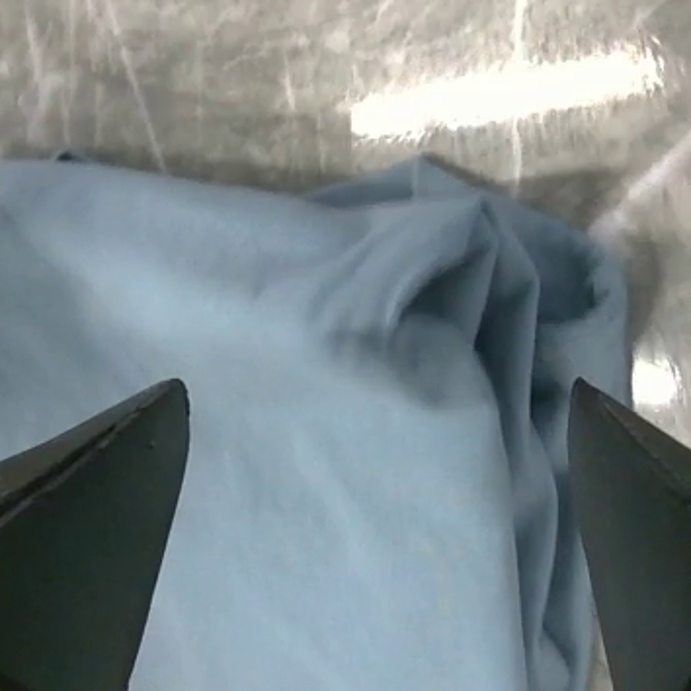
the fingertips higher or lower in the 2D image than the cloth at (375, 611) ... higher
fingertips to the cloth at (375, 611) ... 10.0 cm
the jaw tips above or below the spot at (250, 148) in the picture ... below
